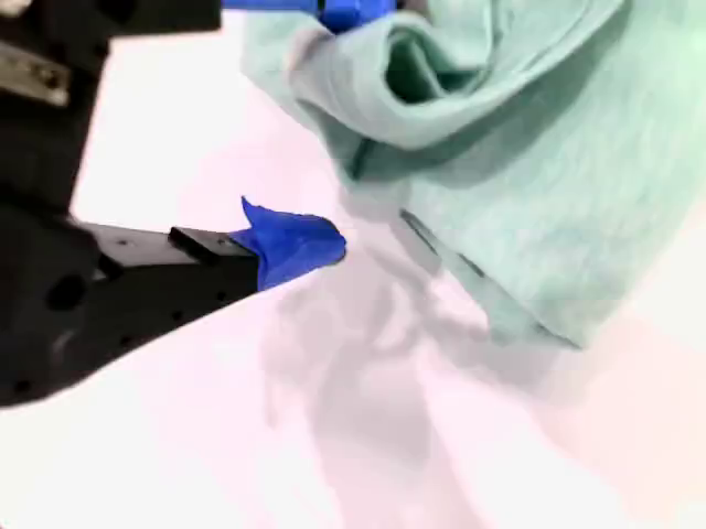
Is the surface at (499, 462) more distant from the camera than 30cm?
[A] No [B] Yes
[A] No
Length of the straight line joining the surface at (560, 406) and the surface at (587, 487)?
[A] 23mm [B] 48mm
[A] 23mm
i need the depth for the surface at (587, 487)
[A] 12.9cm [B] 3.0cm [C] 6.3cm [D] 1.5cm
[A] 12.9cm
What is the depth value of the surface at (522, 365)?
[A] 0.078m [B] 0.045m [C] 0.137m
[C] 0.137m
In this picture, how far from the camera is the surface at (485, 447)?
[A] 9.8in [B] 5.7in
[B] 5.7in
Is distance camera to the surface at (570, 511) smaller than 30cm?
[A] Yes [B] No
[A] Yes
